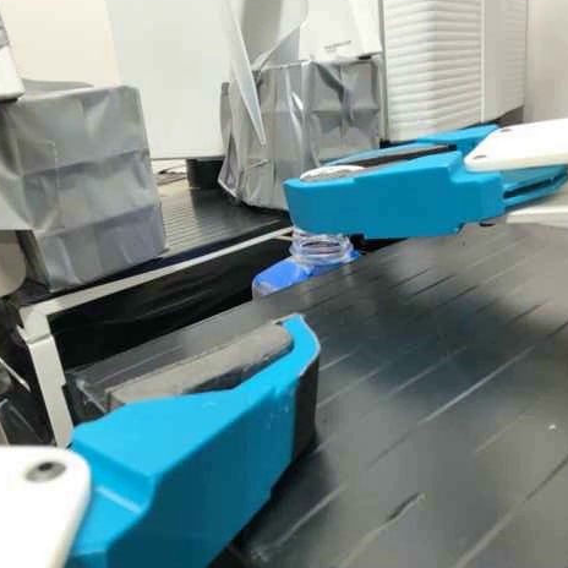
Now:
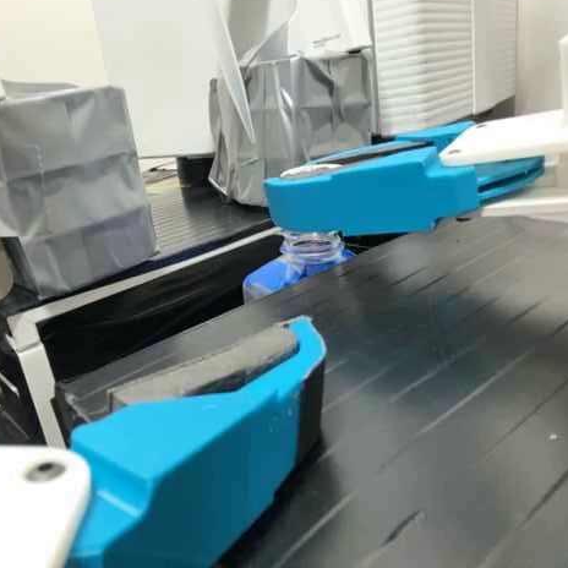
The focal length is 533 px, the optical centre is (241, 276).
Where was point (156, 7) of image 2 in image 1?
[170, 12]
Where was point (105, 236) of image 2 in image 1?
[117, 232]
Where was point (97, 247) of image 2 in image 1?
[108, 243]
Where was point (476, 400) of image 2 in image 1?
[478, 392]
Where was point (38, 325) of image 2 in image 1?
[49, 317]
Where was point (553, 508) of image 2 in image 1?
[550, 492]
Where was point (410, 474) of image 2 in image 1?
[412, 458]
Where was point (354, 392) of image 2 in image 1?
[356, 385]
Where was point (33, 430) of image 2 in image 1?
[41, 420]
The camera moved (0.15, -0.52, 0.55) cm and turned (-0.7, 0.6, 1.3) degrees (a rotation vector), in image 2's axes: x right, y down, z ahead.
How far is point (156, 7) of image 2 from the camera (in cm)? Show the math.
Match in image 1: (170, 12)
Lens distortion: small
Corrected for the turn = (170, 12) rotated by (0.7, -0.6, -1.3) degrees = (158, 5)
Shift in x = 158 − 156 = 2 px, too small to triangulate
Estimated depth ≈ 58.0 cm
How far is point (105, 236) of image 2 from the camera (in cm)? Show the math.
Match in image 1: (117, 232)
Lens distortion: small
Corrected for the turn = (117, 232) rotated by (0.7, -0.6, -1.3) degrees = (110, 228)
Shift in y = 228 − 236 = -8 px, too small to triangulate
Estimated depth ≈ 34.0 cm
